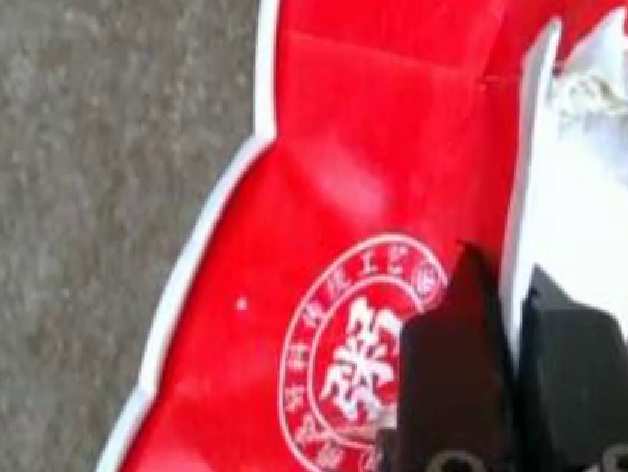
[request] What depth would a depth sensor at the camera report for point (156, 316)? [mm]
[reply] 173 mm
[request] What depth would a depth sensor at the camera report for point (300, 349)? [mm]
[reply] 161 mm
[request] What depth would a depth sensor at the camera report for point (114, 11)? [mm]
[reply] 187 mm
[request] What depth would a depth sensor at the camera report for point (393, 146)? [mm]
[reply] 164 mm
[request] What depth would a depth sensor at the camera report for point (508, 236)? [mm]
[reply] 130 mm
